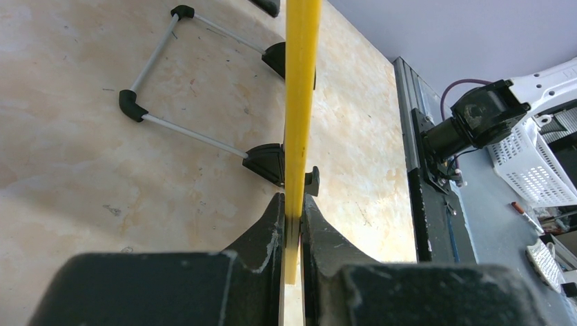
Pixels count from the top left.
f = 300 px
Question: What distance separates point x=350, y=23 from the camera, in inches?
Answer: About 26.9 inches.

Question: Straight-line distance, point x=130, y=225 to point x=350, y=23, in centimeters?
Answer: About 66.4 centimeters.

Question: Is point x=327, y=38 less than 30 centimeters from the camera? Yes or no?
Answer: No.

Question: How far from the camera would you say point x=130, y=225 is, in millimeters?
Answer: About 178 millimeters.

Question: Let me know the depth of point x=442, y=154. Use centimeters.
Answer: About 52.1 centimeters.

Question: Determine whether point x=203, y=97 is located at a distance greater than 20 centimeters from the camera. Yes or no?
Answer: Yes.

